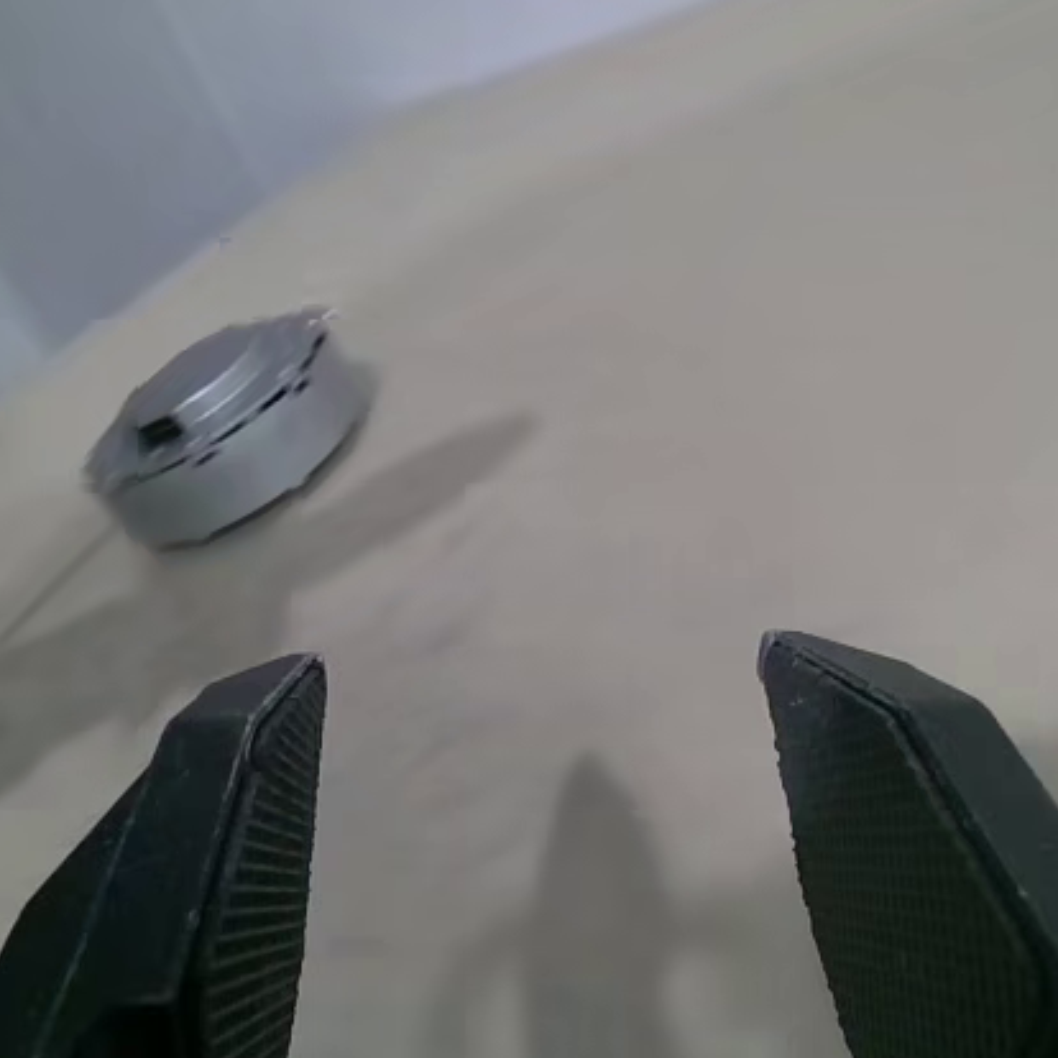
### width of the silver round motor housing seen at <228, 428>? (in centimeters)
approximately 9.1 cm

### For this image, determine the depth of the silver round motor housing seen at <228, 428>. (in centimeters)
approximately 30.1 cm

